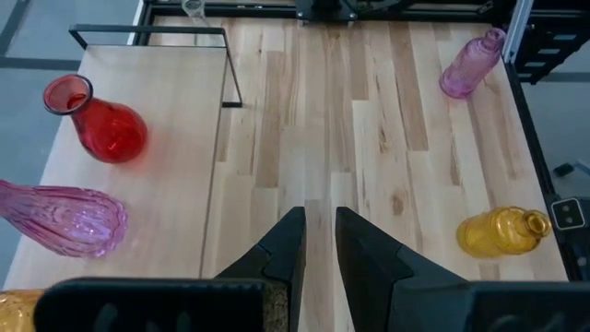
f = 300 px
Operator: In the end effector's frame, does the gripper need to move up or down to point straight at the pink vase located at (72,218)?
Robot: down
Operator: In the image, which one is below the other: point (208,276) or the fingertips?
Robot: point (208,276)
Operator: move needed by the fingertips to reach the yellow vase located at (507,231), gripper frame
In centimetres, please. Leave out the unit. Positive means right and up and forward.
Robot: [+26.0, -15.0, +23.5]
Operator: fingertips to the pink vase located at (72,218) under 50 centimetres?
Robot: yes
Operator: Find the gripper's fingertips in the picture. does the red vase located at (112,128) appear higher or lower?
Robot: higher
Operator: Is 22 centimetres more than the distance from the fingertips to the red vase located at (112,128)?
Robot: no
